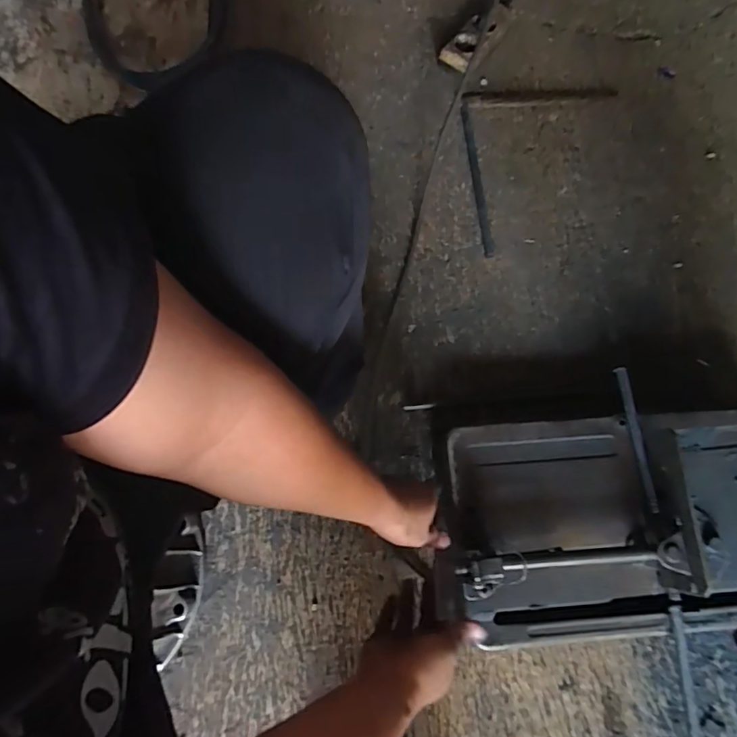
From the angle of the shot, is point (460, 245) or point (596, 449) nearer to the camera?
point (596, 449)

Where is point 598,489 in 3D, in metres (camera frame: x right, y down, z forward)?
(0.277, 0.145, 0.603)

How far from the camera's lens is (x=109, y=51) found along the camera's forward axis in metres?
0.84

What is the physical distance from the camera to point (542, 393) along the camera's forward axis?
68.2cm

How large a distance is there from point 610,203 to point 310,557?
682mm

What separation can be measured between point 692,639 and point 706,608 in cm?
8.5

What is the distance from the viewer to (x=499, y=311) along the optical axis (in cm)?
72.9

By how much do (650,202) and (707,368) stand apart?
284 millimetres

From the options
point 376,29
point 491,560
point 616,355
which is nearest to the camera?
point 491,560

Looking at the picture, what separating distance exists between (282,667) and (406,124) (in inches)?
31.37

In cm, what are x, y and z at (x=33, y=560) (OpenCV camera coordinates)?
(-10.8, 6.2, 16.2)

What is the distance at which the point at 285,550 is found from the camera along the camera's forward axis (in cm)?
64.4

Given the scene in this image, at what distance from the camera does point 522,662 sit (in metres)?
0.61

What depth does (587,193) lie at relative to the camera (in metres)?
0.78

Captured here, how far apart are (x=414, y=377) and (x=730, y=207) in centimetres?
57.0

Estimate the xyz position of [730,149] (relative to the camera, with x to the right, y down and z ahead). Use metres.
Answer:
(0.586, -0.354, 0.812)

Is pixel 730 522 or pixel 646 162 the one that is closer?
pixel 730 522

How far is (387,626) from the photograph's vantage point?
528 mm

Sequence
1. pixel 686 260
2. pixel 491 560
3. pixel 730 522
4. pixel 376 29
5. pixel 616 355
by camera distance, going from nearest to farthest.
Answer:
pixel 491 560 < pixel 730 522 < pixel 616 355 < pixel 686 260 < pixel 376 29

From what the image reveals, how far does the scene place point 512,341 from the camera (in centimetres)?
71.5

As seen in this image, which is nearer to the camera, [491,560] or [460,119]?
[491,560]

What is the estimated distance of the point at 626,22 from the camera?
85.9 centimetres

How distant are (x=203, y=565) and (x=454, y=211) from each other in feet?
2.02
